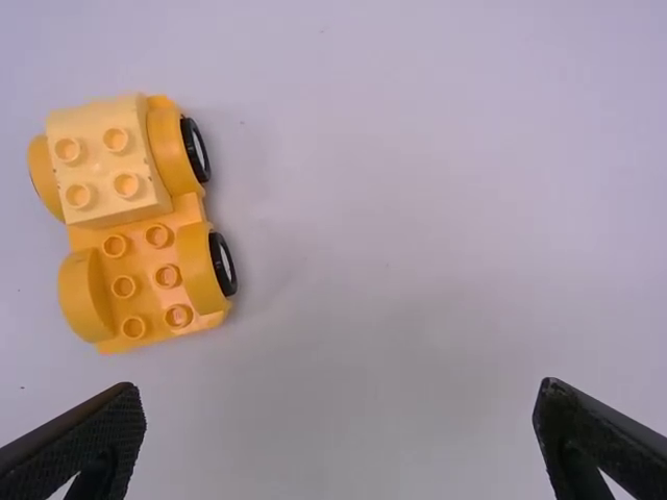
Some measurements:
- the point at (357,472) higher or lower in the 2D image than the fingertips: Lower.
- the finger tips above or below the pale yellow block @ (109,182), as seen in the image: Below.
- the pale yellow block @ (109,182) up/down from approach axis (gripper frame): Up: 34 millimeters.
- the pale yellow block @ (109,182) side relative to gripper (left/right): Left.
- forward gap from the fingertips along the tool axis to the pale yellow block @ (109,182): 65 millimeters.
